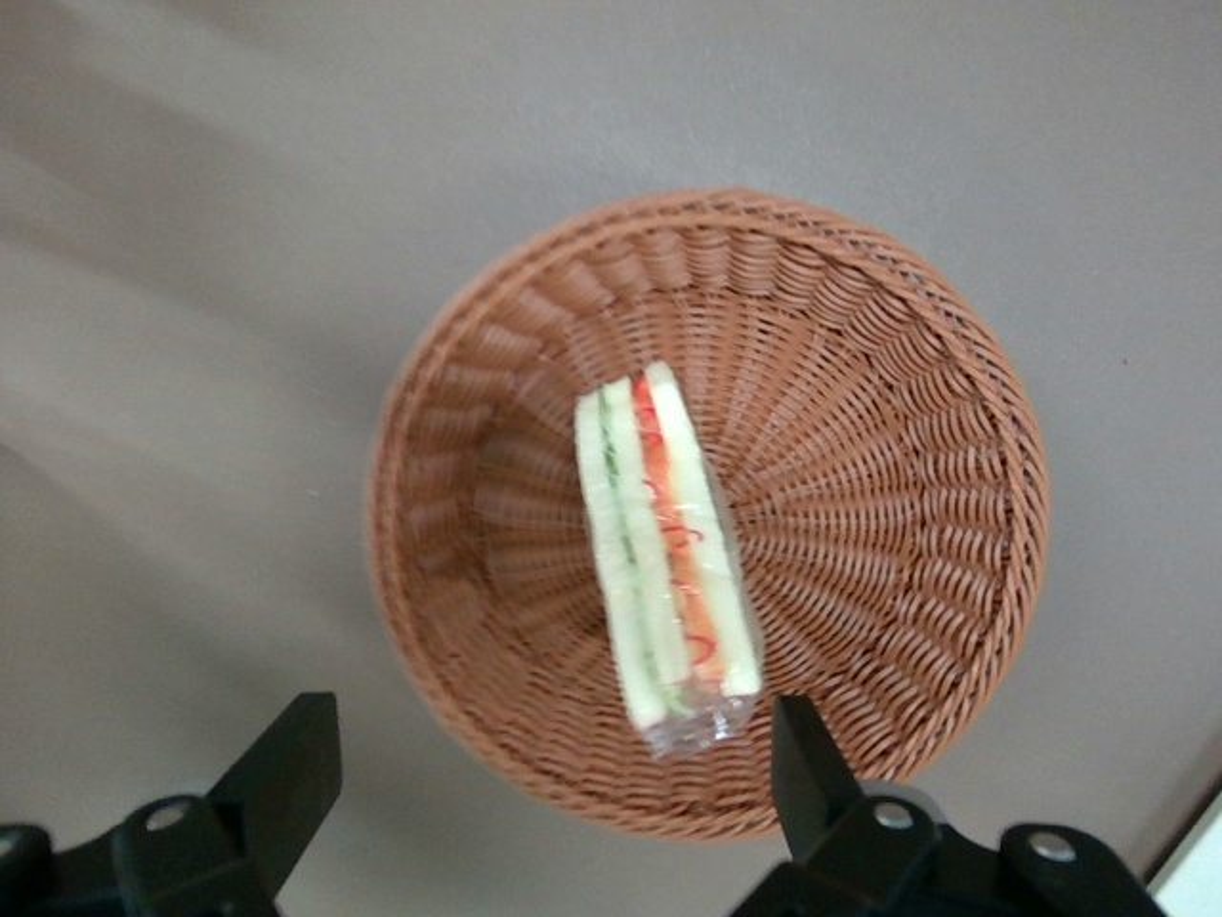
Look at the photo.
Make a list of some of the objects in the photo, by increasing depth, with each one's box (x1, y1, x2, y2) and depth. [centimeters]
1. wrapped sandwich: [575, 363, 762, 755]; 26.4 cm
2. brown wicker basket: [369, 189, 1046, 839]; 34.6 cm

